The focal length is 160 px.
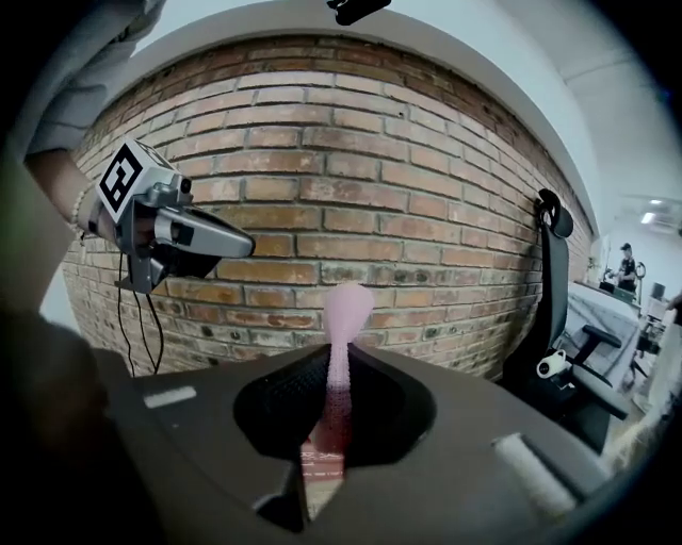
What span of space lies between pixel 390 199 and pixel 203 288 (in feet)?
1.63

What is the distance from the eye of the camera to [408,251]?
1.204 ft

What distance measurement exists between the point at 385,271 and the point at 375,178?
0.703ft

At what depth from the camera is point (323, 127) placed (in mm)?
283

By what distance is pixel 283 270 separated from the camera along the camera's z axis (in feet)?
1.12

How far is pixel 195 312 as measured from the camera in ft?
1.10

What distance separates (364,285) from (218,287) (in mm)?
351

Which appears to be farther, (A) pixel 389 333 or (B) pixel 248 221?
(A) pixel 389 333

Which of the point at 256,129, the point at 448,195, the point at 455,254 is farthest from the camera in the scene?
the point at 455,254

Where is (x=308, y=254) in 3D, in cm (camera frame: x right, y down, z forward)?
(-6.9, -2.8, 34.1)

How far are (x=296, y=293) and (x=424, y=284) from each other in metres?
0.32

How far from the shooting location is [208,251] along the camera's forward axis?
0.450 feet

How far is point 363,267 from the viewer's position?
1.192 ft

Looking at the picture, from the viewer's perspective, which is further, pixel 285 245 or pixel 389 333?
pixel 389 333

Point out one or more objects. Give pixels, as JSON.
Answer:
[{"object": "cloth", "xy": [346, 310]}]

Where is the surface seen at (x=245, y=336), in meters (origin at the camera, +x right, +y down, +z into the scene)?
(-0.249, 0.182, 0.367)

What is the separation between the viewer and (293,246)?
13.18 inches

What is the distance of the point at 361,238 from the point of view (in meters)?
0.35
